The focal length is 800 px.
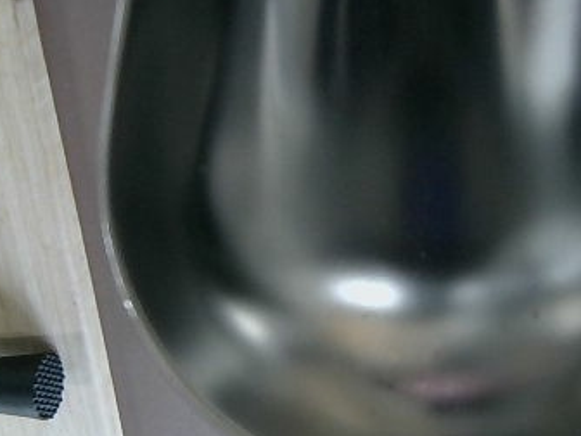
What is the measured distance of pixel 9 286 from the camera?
0.384 m

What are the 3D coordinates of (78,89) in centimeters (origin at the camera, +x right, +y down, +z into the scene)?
(-8.9, -5.4, 35.0)

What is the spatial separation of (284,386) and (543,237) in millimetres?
46

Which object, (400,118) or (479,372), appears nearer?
(479,372)

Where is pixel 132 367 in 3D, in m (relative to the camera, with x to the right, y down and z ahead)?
(-0.081, 0.078, 0.419)

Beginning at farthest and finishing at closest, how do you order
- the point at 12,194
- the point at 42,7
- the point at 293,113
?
1. the point at 12,194
2. the point at 42,7
3. the point at 293,113

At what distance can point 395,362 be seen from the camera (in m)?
0.117

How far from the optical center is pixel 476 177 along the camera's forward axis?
13.0 centimetres

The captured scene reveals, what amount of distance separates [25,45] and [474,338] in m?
0.263

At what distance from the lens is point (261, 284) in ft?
0.401

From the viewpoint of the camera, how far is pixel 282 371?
117 millimetres

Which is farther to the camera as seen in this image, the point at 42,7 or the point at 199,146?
the point at 42,7

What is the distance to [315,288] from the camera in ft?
0.403

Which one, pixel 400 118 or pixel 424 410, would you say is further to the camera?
pixel 400 118

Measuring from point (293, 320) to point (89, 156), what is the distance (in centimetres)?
26.4

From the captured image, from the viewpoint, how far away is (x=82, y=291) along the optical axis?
38.7 cm

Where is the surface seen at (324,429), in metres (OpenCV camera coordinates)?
(0.005, 0.030, 0.112)

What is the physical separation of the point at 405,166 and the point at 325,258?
0.86 inches

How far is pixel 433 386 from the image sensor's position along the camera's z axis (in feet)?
0.373

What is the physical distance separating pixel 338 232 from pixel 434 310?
0.065 feet

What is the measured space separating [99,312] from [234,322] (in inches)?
11.77

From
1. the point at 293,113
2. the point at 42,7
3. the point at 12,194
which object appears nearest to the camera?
the point at 293,113

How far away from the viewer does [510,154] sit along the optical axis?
12.9 centimetres
